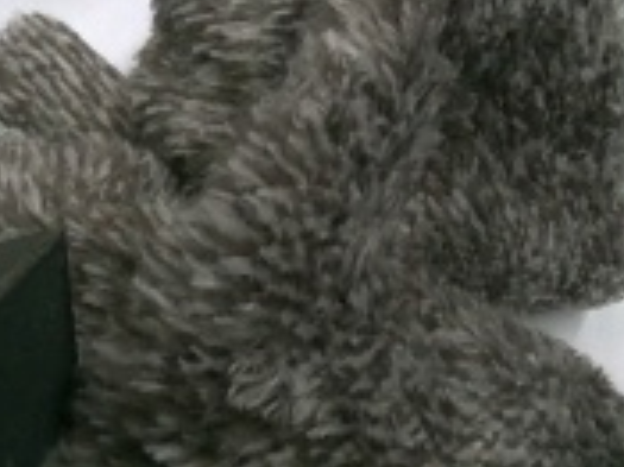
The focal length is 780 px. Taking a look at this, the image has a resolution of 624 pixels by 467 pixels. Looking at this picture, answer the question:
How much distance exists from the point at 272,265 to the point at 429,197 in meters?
0.047

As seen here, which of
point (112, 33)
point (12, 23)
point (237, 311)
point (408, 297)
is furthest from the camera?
point (112, 33)

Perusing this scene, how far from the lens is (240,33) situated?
4.77 inches

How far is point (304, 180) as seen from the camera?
77 mm

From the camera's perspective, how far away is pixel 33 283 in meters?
0.080

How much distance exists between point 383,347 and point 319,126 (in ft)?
0.084

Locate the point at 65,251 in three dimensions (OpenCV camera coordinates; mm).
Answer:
(-28, 2, 91)

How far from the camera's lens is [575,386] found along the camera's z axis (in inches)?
4.14

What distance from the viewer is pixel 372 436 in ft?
0.271

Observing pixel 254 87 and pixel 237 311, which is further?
pixel 254 87

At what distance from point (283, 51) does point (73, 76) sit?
2.07 inches

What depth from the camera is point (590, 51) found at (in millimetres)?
109

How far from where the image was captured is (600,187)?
133mm

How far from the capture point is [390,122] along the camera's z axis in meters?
0.084

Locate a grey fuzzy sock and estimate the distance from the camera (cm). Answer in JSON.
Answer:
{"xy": [372, 269], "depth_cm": 9.0}

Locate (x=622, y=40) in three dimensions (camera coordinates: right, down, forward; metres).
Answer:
(0.045, -0.028, 0.111)

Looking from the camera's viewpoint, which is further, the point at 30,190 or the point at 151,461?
the point at 30,190

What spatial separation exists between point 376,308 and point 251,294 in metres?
0.019
